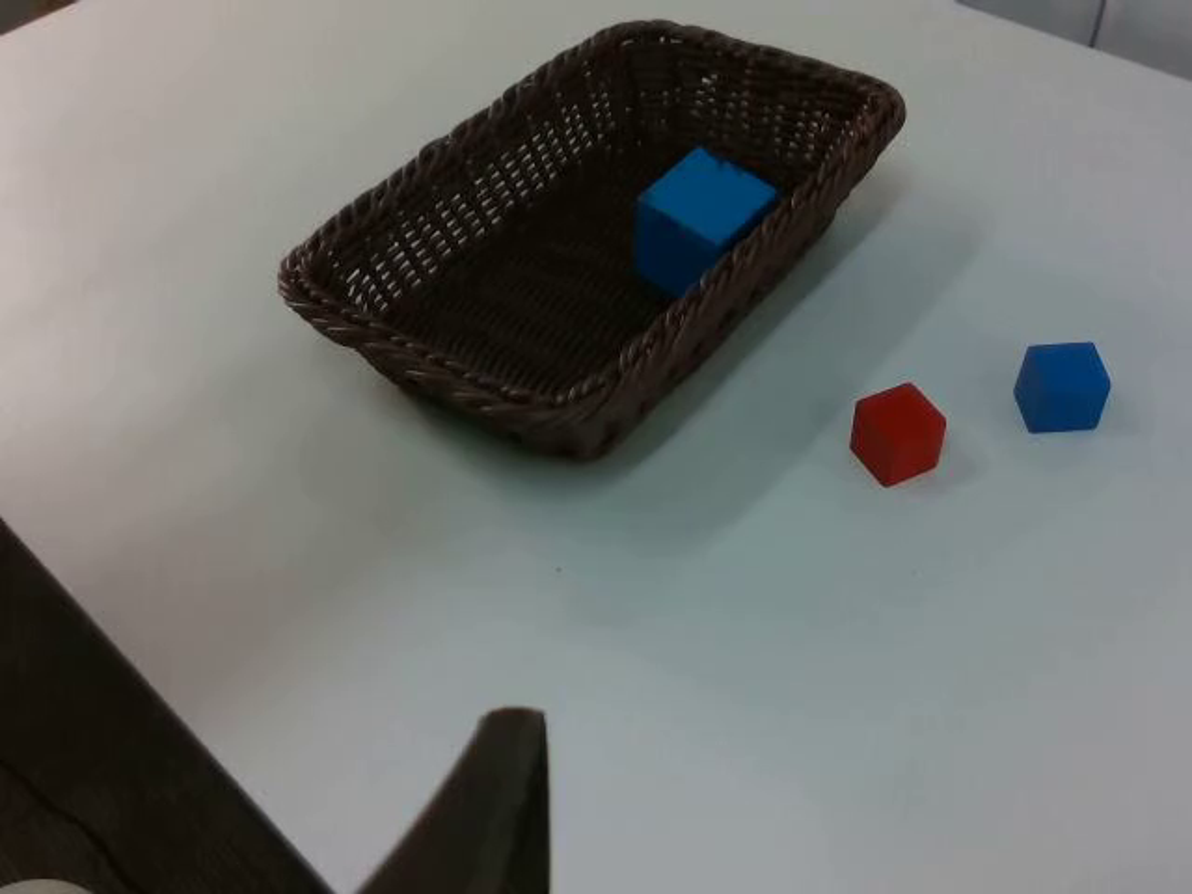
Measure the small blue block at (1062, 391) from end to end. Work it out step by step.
Actual size ≈ 3.9 cm
Opposite edges: (1059, 343), (1065, 430)
Apparent size = √((1065 - 1059)² + (430 - 343)²) = 87 px
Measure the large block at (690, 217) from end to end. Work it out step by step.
Actual size ≈ 6.9 cm
Opposite edges: (637, 269), (741, 170)
Apparent size = √((741 - 637)² + (269 - 170)²) = 144 px
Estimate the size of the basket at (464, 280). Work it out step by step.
Actual size ≈ 27.7 cm
Opposite edges: (406, 392), (772, 46)
Apparent size = √((772 - 406)² + (392 - 46)²) = 504 px
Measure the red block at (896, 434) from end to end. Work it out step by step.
Actual size ≈ 4.2 cm
Opposite edges: (853, 452), (943, 416)
Apparent size = √((943 - 853)² + (452 - 416)²) = 97 px
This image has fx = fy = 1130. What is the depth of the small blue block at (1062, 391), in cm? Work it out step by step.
Distance = focal length · actual size / apparent size = 1130 · 3.9 / 87 = 50.7 cm
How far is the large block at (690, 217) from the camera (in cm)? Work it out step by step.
Distance = focal length · actual size / apparent size = 1130 · 6.9 / 144 = 54.1 cm
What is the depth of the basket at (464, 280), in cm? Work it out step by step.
Distance = focal length · actual size / apparent size = 1130 · 27.7 / 504 = 62.1 cm
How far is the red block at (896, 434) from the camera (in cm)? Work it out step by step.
Distance = focal length · actual size / apparent size = 1130 · 4.2 / 97 = 48.9 cm
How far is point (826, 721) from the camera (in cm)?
42.8
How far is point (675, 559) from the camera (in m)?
0.482
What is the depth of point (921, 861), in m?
0.391
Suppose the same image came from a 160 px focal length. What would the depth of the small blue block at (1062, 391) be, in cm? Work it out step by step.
Distance = focal length · actual size / apparent size = 160 · 3.9 / 87 = 7.2 cm
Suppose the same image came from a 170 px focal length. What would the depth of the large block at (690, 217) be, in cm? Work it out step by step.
Distance = focal length · actual size / apparent size = 170 · 6.9 / 144 = 8.1 cm
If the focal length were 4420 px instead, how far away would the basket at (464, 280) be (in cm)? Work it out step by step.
Distance = focal length · actual size / apparent size = 4420 · 27.7 / 504 = 242.9 cm
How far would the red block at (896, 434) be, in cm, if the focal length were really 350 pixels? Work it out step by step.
Distance = focal length · actual size / apparent size = 350 · 4.2 / 97 = 15.2 cm
